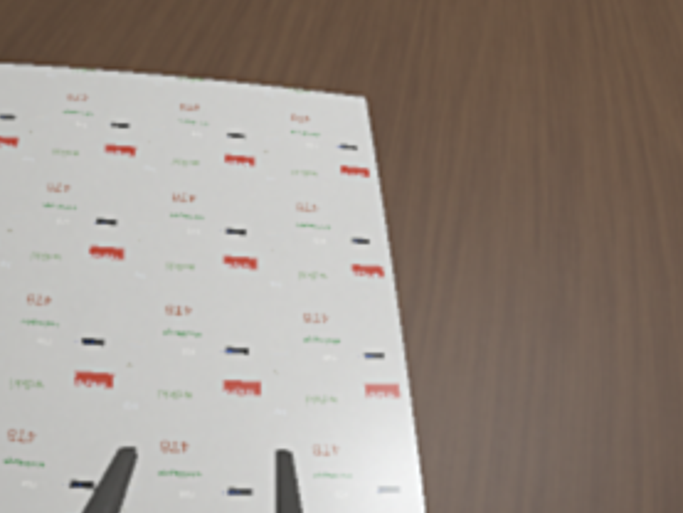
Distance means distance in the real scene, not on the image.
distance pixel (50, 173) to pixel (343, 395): 0.153 m
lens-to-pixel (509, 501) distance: 0.246 m
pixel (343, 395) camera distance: 0.253 m
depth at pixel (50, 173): 0.270 m
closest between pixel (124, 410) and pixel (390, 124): pixel (124, 410)
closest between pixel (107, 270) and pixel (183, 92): pixel (107, 270)
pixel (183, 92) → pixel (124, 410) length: 0.160 m
